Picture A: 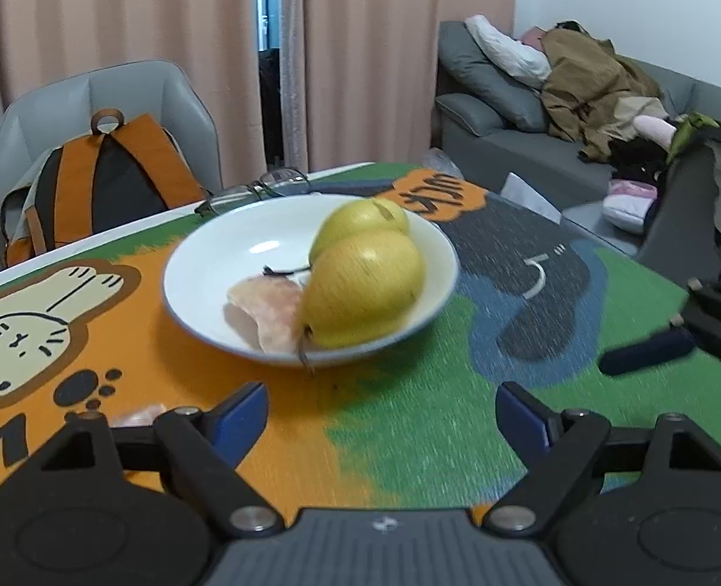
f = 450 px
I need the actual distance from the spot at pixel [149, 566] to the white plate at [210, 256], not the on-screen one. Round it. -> 30 cm.
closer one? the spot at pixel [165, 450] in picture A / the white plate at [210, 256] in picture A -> The spot at pixel [165, 450] in picture A.
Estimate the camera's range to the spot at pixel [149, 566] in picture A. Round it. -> 5 cm.
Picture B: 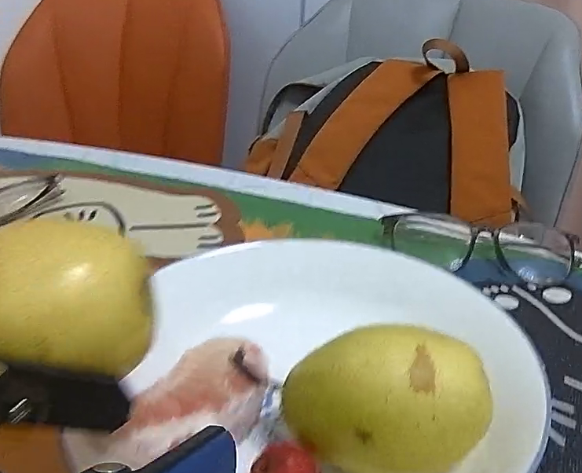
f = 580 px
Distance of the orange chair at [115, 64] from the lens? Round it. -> 109 cm.
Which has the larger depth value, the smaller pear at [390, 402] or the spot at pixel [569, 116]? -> The spot at pixel [569, 116].
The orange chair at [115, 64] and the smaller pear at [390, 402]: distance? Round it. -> 105 cm.
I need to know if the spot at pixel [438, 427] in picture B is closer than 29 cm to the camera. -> Yes.
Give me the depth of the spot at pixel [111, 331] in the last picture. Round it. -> 16 cm.
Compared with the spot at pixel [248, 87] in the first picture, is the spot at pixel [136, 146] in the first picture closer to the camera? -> Yes.
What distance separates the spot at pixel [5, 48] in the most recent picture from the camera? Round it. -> 101 cm.
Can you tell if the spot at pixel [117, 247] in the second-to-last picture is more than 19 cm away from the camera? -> Yes.
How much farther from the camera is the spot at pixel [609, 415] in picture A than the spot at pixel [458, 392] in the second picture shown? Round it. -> 3 cm.
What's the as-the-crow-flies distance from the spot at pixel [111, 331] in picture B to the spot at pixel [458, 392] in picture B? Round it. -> 12 cm.
